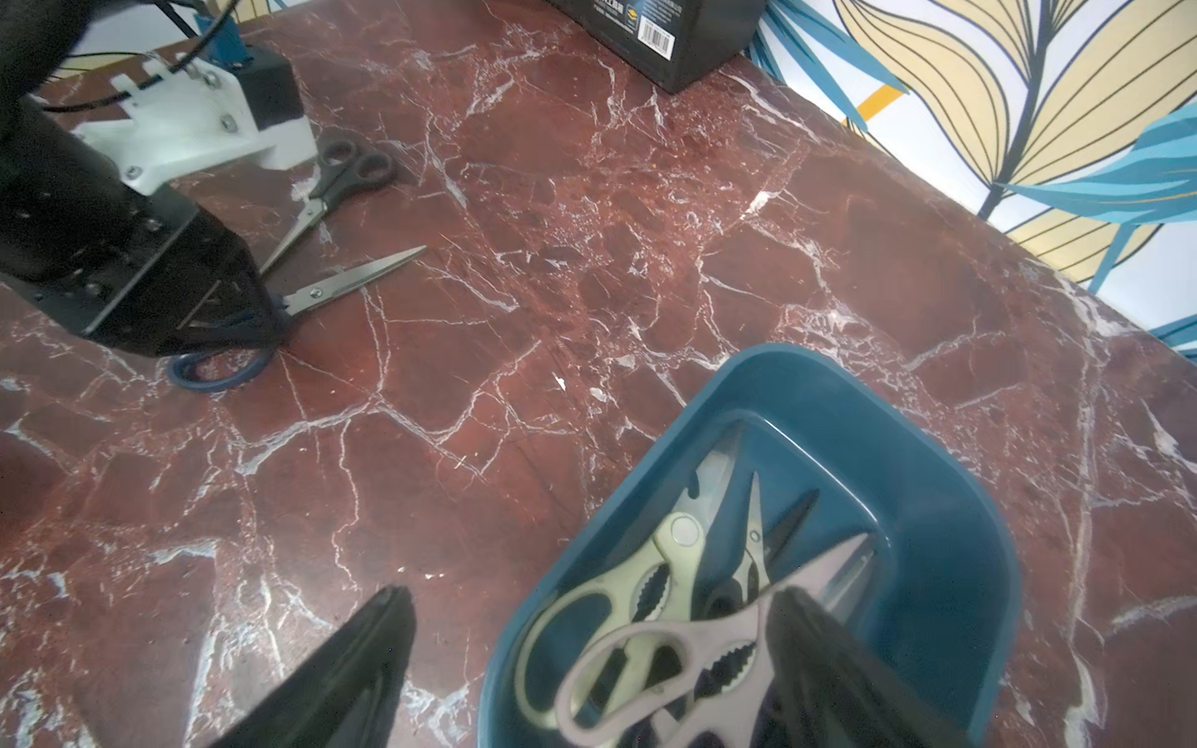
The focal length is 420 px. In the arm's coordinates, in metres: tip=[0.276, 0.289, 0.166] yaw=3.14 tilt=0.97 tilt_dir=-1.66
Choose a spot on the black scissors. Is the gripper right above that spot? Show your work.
Black scissors: pixel (355, 167)
Going straight down, the gripper lands at: (555, 613)
Gap right in the image ≈ -0.171 m
Gap up in the image ≈ 0.292 m
Image right, in the arm's axes = (cos(yaw), sin(yaw)) = (cos(3.14), sin(3.14)) = (-1.000, 0.002)
Image up, in the arm's axes = (-sin(yaw), cos(yaw)) = (-0.002, -1.000)
Move = gap right · image right + gap up · image up = -0.171 · (-1.000, 0.002) + 0.292 · (-0.002, -1.000) = (0.170, -0.292) m
Target = tip + move = (0.276, 0.289) + (0.170, -0.292) = (0.446, -0.003) m
Length of the move = √(0.170² + (-0.292)²) = 0.338 m
Lined up (within 0.02 m)? 0.338 ≥ 0.02, so no
